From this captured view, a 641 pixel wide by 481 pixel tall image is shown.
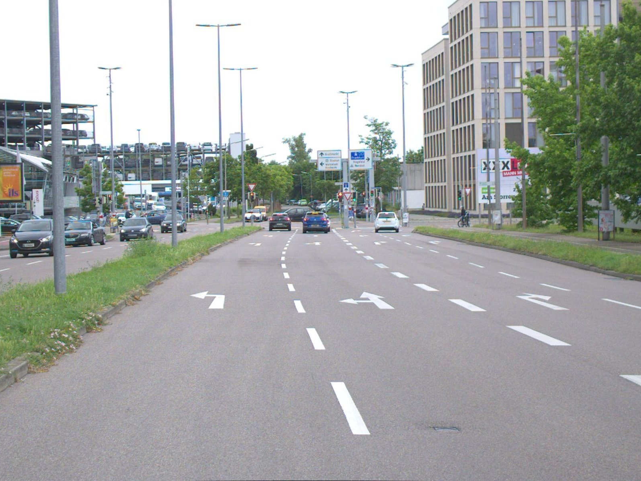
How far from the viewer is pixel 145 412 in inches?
420

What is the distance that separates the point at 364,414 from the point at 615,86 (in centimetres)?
4860

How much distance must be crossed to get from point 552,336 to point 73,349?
250 inches

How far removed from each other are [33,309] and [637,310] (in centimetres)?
1001

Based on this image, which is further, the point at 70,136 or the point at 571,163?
the point at 571,163

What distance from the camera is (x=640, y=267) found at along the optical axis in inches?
1386

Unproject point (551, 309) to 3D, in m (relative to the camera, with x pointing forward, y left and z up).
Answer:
(22.46, -3.76, -1.12)

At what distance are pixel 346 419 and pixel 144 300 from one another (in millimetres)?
13559

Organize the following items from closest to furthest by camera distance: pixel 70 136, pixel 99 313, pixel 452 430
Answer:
pixel 452 430 < pixel 99 313 < pixel 70 136

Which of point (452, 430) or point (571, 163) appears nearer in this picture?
point (452, 430)

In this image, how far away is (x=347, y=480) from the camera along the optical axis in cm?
788

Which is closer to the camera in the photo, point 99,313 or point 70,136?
point 99,313

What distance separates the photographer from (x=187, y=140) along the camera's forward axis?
163 feet

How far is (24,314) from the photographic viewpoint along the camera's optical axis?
17766 millimetres

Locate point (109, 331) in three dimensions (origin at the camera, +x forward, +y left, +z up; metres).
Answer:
(17.34, 2.67, -1.14)

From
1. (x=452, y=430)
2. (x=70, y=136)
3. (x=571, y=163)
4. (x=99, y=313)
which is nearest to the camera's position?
(x=452, y=430)

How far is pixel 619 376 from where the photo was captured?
522 inches

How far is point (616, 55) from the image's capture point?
5517cm

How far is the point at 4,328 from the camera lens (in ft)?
50.5

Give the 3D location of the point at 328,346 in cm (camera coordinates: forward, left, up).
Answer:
(1585, -10, -121)

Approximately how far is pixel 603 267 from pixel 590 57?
2761cm

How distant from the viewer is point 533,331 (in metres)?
18.3

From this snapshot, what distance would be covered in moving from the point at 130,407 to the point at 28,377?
181 centimetres
